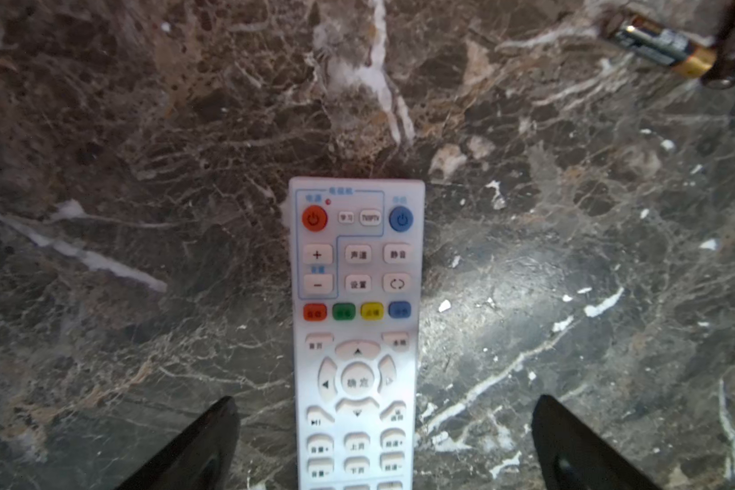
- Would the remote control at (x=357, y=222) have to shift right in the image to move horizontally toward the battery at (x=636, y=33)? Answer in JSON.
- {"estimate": "yes"}
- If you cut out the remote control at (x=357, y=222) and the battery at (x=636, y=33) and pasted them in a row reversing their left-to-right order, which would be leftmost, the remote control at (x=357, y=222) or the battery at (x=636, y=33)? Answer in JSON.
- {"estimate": "the battery"}
